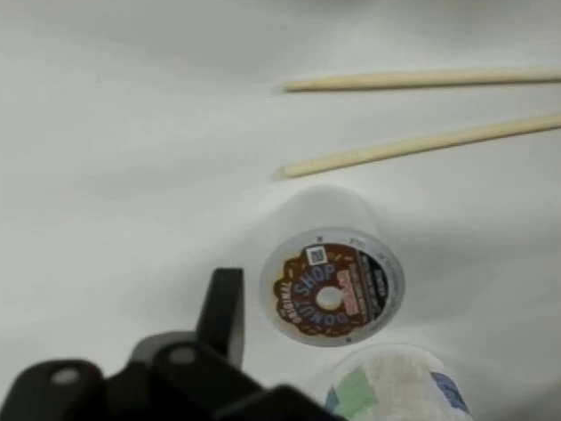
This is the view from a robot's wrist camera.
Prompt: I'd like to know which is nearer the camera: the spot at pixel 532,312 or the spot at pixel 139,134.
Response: In the comparison between the spot at pixel 532,312 and the spot at pixel 139,134, the closer to the camera is the spot at pixel 139,134.

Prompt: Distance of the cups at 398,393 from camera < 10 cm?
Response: No.

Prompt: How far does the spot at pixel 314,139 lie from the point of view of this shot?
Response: The depth of the spot at pixel 314,139 is 24.4 cm.

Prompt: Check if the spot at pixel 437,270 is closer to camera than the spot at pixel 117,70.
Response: No.

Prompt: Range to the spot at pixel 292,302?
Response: The distance from the camera to the spot at pixel 292,302 comes out to 22.2 cm.

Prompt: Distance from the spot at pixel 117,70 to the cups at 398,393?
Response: Between the cups at 398,393 and the spot at pixel 117,70, the distance is 16.3 cm.

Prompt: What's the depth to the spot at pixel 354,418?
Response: In camera coordinates, the spot at pixel 354,418 has a depth of 25.3 cm.

